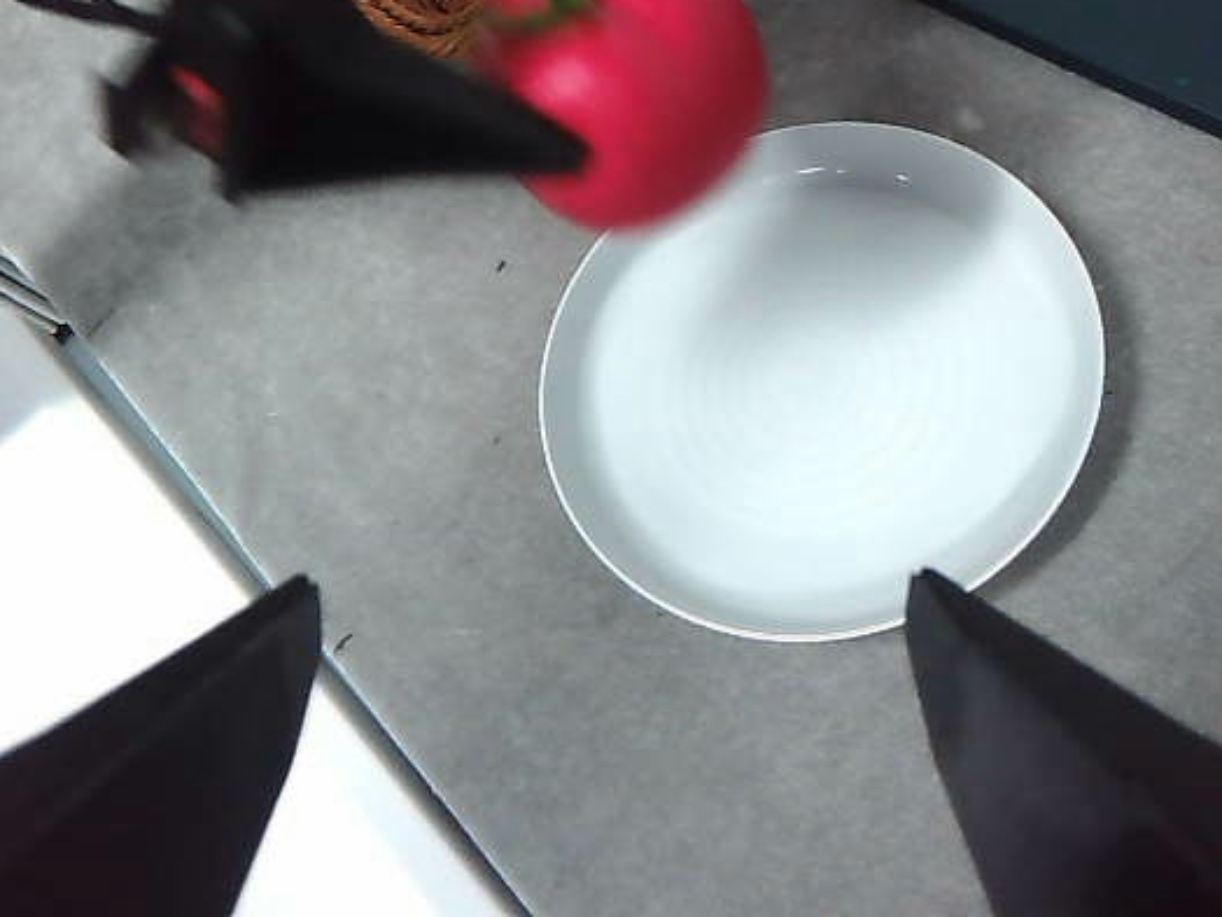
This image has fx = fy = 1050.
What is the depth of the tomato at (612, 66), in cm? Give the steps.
True size ≈ 5.4 cm
Edge pixels: (527, 101), (748, 11)
Apparent size = √((748 − 527)² + (101 − 11)²) = 239 px
Depth = focal length × true size / apparent size = 1050 × 5.4 / 239 = 23.7 cm
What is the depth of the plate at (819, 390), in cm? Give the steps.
True size ≈ 18.3 cm
Edge pixels: (586, 540), (1066, 235)
Apparent size = √((1066 − 586)² + (540 − 235)²) = 569 px
Depth = focal length × true size / apparent size = 1050 × 18.3 / 569 = 33.8 cm
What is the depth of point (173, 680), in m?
0.095
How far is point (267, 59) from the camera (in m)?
0.215
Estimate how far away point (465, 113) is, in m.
0.221
